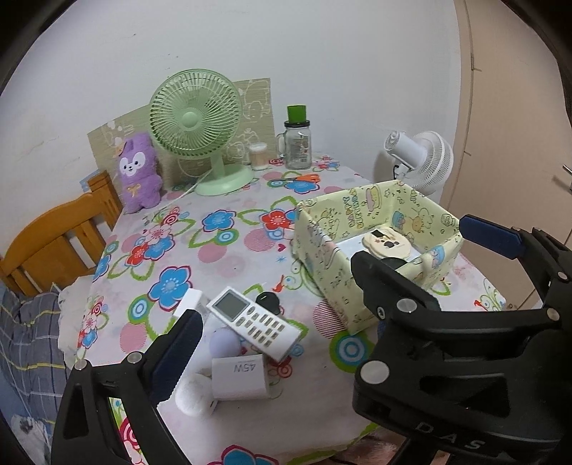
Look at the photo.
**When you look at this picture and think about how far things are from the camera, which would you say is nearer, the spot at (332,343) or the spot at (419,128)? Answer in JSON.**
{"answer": "spot at (332,343)"}

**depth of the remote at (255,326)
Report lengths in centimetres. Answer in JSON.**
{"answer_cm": 23.9}

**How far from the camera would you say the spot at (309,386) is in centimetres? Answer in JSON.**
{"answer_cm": 20.1}

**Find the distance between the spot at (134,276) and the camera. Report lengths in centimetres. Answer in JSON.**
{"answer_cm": 33.4}

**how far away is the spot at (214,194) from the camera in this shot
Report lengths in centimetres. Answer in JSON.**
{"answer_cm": 52.9}

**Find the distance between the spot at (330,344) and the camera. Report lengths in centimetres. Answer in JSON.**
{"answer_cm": 23.5}

